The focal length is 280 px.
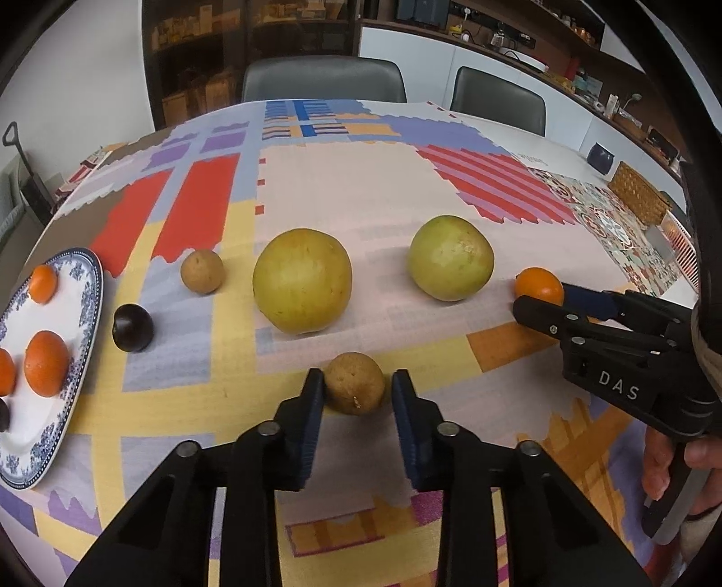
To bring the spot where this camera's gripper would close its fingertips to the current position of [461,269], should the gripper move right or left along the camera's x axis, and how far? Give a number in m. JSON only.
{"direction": "right", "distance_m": 0.053}

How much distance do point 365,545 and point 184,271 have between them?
0.167 metres

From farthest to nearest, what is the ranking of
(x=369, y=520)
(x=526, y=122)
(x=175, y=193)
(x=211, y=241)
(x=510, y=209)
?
(x=526, y=122), (x=510, y=209), (x=175, y=193), (x=211, y=241), (x=369, y=520)

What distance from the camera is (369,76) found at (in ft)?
1.534

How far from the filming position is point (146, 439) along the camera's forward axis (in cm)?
9.7

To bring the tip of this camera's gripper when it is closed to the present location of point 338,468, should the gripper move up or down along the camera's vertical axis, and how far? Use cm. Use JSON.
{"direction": "down", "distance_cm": 3.5}

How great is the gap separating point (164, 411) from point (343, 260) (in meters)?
0.118

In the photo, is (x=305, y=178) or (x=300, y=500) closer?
(x=300, y=500)

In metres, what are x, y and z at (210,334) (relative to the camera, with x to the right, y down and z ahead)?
(-0.081, 0.015, 0.136)

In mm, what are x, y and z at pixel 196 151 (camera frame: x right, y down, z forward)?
(-213, -206, 280)

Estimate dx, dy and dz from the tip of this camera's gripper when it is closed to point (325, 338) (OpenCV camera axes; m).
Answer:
(-0.017, -0.019, 0.012)

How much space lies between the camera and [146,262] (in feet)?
0.535

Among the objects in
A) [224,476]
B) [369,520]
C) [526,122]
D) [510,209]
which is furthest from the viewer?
[526,122]

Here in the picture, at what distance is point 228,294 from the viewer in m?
0.153

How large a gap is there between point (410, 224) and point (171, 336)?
0.604 ft

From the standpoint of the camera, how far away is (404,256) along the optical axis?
0.184 metres

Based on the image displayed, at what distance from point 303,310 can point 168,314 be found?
0.094 metres

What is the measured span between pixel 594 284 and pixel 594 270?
28 mm

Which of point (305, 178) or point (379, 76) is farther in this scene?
point (379, 76)

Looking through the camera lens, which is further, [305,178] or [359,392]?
[305,178]

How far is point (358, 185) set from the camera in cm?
23.5

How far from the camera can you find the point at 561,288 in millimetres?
147

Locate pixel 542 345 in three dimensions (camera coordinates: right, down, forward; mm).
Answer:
(121, 25, 152)

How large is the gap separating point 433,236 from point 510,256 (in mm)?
104

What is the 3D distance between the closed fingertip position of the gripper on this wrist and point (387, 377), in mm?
15

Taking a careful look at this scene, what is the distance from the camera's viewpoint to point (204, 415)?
0.364 ft

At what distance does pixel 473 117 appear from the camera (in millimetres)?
498
